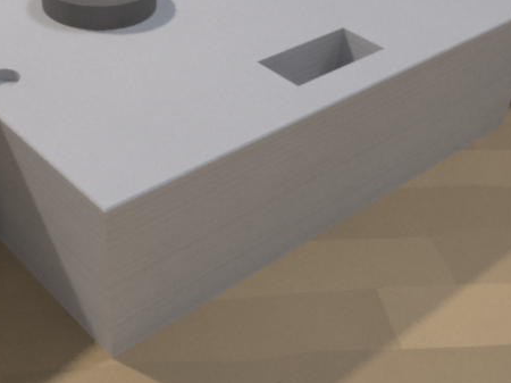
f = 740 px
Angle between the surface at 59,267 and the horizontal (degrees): 90°
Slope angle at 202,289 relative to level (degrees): 90°
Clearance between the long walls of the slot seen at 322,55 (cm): 1.7 cm
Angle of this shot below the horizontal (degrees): 38°
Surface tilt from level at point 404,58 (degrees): 0°
